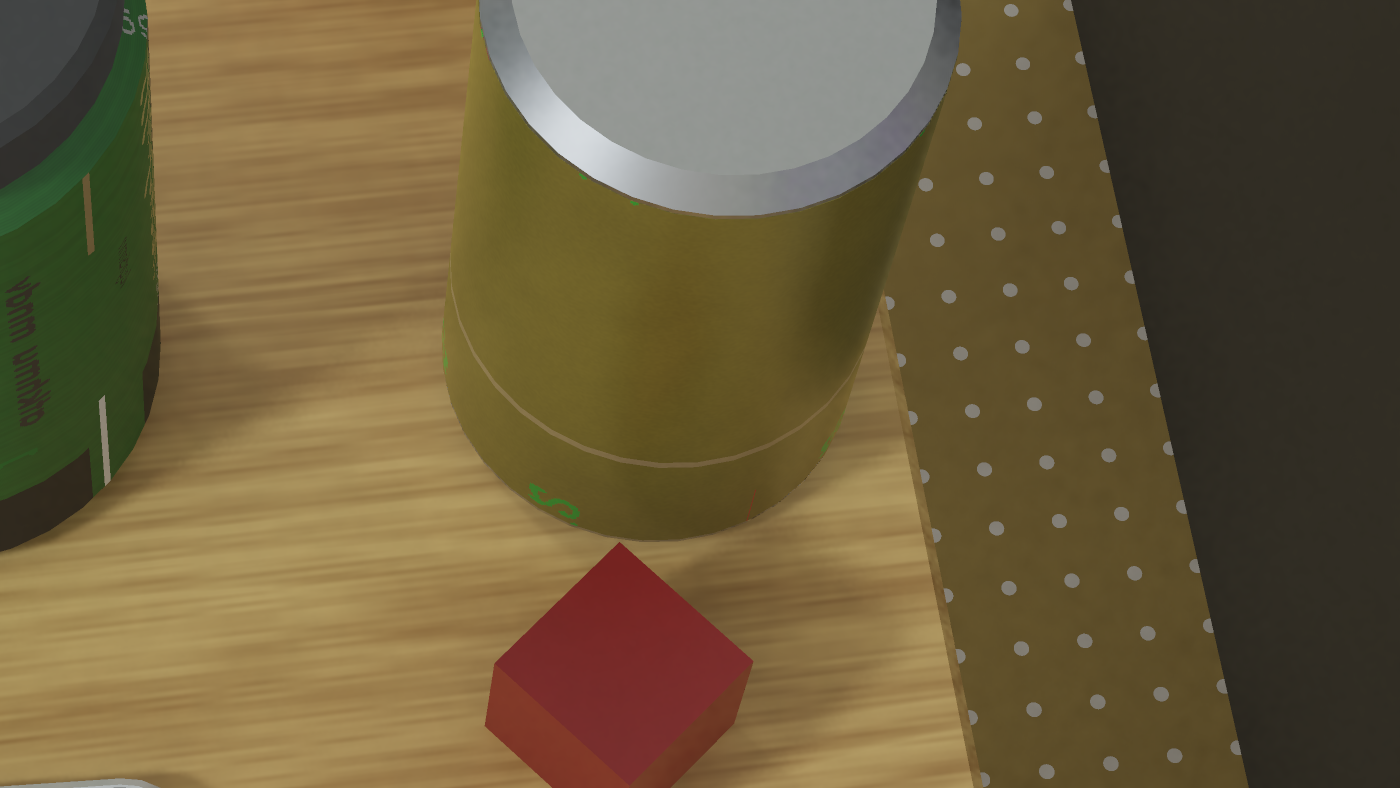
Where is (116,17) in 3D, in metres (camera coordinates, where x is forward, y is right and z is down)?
(0.553, -0.077, -0.049)

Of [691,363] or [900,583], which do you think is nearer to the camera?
[691,363]

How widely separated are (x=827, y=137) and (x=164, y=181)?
0.161 meters

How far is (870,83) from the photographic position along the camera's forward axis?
1.850ft

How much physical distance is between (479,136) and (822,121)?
53 mm

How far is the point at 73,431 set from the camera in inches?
24.60

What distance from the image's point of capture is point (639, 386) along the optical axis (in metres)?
0.609

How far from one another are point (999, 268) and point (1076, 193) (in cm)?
4.8

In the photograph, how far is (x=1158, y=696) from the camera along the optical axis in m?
1.618

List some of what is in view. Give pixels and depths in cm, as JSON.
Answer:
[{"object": "can", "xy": [678, 243], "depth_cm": 56.6}]

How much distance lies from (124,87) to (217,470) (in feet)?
0.370

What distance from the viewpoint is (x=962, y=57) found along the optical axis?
1.726 meters

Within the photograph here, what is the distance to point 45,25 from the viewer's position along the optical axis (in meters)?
0.546

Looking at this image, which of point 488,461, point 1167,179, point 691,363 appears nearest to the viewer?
point 691,363

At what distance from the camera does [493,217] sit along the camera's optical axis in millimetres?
595

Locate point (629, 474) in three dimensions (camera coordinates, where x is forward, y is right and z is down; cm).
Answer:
(63.8, -1.1, 1.2)

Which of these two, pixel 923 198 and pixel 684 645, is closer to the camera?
pixel 684 645

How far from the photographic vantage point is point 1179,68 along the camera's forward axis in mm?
1594
